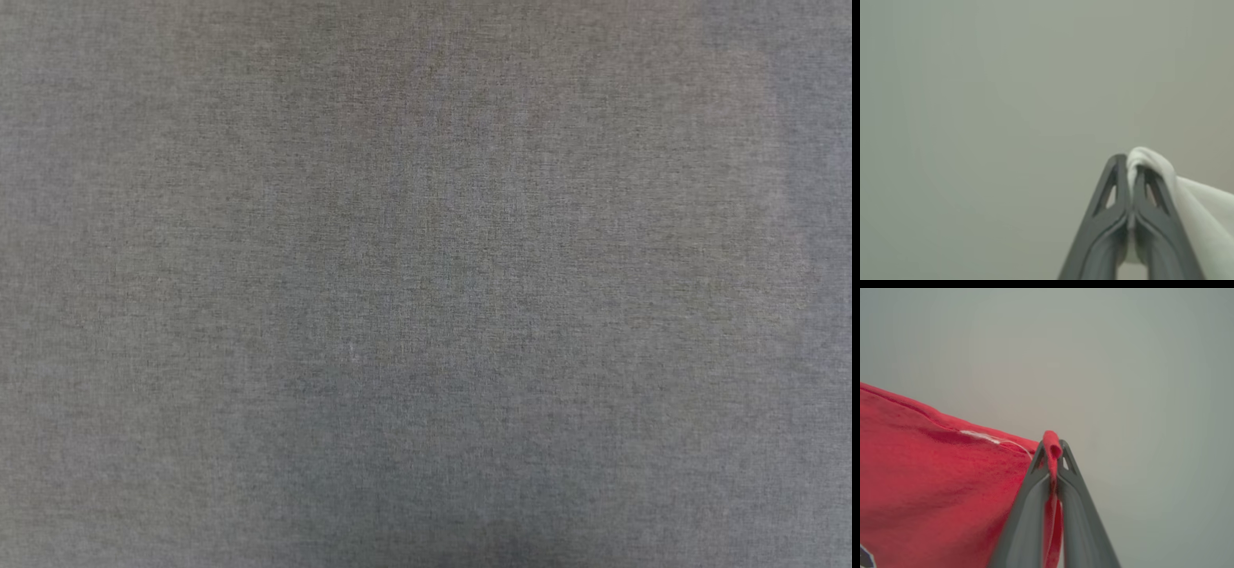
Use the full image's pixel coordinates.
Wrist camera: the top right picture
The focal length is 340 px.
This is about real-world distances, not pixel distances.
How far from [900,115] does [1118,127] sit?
23.6 centimetres

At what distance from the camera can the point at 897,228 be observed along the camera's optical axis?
42.6cm

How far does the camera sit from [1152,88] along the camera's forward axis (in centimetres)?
32.1

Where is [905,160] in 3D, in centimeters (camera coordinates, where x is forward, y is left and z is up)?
(40.2, 15.1, -2.2)

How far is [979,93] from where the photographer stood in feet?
1.19

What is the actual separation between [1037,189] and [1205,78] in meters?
0.20

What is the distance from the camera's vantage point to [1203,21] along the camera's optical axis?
1.011 ft

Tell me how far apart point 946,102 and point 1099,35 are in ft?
0.56

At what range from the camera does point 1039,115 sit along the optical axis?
1.144ft

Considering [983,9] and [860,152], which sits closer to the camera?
[983,9]

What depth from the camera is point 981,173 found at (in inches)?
14.36

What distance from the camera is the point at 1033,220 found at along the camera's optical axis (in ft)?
1.15

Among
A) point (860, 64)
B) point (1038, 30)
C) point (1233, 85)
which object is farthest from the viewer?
point (860, 64)

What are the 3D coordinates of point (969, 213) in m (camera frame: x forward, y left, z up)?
(0.370, 0.078, -0.077)

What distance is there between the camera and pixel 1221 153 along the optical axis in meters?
0.31

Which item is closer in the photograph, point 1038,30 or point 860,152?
point 1038,30

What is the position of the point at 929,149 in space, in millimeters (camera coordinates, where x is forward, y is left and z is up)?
(385, 121, -10)

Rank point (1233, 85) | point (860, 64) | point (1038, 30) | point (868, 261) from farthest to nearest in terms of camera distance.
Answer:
point (868, 261)
point (860, 64)
point (1038, 30)
point (1233, 85)

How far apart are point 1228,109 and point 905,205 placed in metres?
0.36

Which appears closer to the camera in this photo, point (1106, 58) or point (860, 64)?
point (1106, 58)

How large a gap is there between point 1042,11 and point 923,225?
263 millimetres

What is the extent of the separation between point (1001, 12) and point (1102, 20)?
0.10m

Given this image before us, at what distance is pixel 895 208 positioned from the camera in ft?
1.37
